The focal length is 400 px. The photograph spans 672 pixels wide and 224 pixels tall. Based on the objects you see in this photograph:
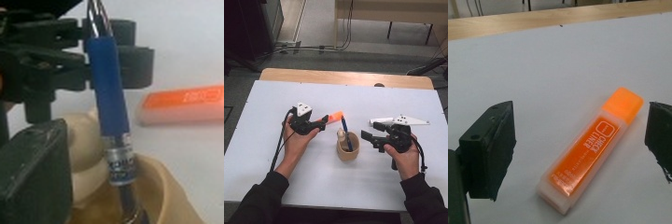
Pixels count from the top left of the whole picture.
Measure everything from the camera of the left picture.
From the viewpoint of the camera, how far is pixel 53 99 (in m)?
0.238

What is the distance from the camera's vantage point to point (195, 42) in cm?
37.1

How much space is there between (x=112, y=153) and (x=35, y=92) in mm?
90

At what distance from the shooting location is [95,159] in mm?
164

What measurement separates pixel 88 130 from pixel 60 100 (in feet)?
0.777

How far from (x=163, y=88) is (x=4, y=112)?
0.128m

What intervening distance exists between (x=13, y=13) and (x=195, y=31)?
17.6 cm

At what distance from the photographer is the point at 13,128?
39.4cm

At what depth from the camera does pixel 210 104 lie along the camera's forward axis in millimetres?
267

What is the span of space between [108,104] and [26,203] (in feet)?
0.278

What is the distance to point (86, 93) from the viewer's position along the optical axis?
1.259ft

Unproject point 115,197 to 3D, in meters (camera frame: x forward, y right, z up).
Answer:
(0.163, 0.002, -0.035)

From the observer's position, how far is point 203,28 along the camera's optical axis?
384 millimetres

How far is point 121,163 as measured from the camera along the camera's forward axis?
0.158 m

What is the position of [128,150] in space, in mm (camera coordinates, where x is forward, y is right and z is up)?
(160, 7, -15)

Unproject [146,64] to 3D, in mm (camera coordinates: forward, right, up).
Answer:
(244, 22, 29)

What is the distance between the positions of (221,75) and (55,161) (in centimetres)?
24.8

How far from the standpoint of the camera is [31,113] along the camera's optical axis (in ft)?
0.880
